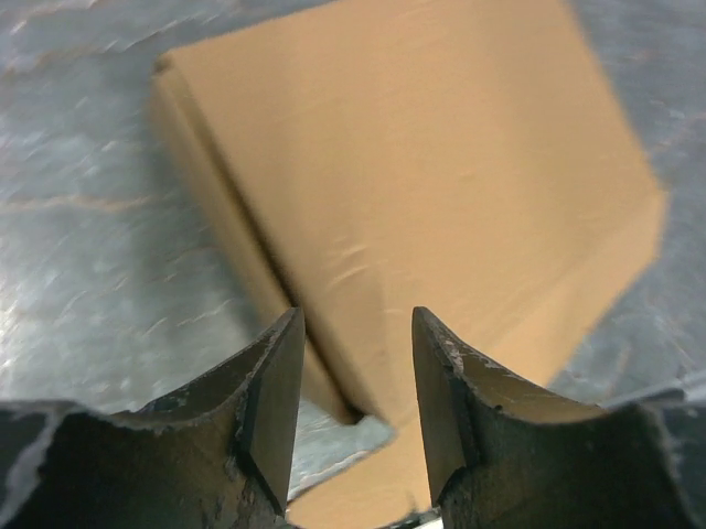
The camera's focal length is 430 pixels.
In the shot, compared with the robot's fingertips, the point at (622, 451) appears lower.
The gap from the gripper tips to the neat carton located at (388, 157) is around 8.6 centimetres.
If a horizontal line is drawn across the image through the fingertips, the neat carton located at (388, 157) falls above it.
